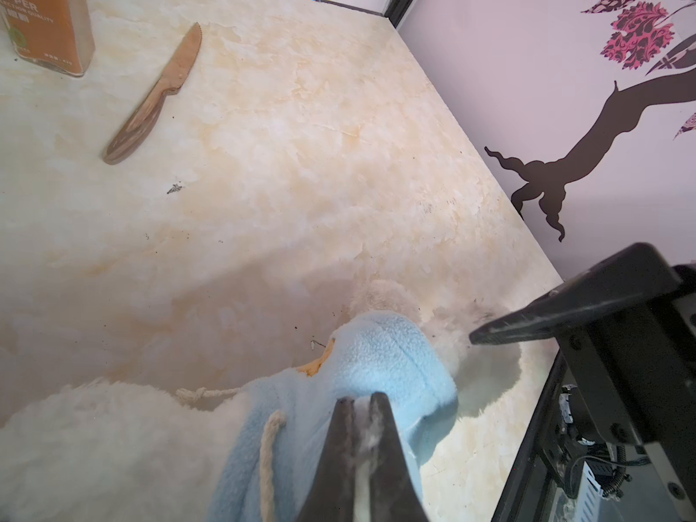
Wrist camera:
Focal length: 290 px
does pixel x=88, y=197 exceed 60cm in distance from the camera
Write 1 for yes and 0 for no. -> 0
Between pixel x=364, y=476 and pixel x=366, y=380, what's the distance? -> Around 6.5cm.
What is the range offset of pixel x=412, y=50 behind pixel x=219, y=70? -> Around 35.8cm.
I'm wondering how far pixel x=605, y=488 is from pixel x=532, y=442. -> Around 14.2cm.
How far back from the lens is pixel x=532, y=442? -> Around 36.4cm.
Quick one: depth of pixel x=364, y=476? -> Around 6.5cm.
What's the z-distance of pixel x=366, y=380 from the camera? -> Around 13.0cm.
